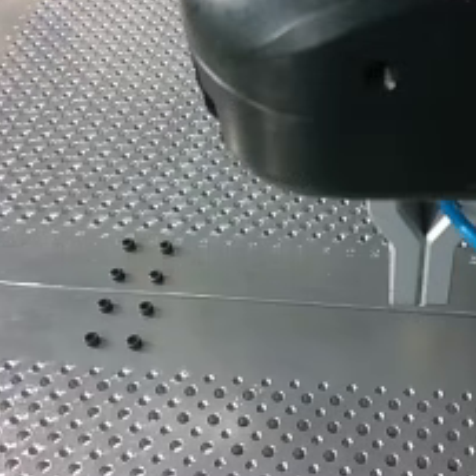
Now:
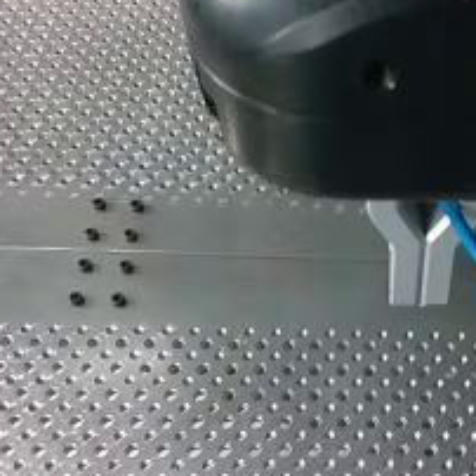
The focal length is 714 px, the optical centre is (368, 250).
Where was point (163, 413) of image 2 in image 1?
[166, 465]
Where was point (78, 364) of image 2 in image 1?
[86, 407]
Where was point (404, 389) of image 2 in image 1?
[430, 454]
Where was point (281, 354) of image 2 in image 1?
[298, 408]
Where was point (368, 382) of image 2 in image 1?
[391, 444]
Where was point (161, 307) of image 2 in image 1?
[178, 351]
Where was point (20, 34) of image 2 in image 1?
[71, 80]
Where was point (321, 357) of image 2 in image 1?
[341, 413]
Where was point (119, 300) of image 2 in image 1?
[135, 342]
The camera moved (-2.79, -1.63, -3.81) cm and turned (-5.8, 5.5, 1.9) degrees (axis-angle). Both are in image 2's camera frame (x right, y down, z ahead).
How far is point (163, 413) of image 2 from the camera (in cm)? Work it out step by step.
Same point in image 1: (166, 465)
Lens distortion: small
With the camera's turn undone = (166, 465) rotated by (5.8, -5.5, -1.9) degrees = (102, 401)
Disparity in x = 102 - 163 = -61 px
Pixels from centre = 102 - 368 = -266 px
Depth = (focal length · move right - pixels from centre · move ahead) / disparity = (714 · (-2.79) - (-266) · (-3.81)) / (-61) = (-1992.06 - 1013.46) / (-61) = -3005.52 / (-61) = 49.3 cm
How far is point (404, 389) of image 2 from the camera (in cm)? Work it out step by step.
Same point in image 1: (430, 454)
Lens distortion: small
With the camera's turn undone = (430, 454) rotated by (5.8, -5.5, -1.9) degrees = (366, 376)
Disparity in x = 366 - 404 = -38 px
Pixels from centre = 366 - 368 = -2 px
Depth = (focal length · move right - pixels from centre · move ahead) / disparity = (714 · (-2.79) - (-2) · (-3.81)) / (-38) = (-1992.06 - 7.62) / (-38) = -1999.68 / (-38) = 52.6 cm
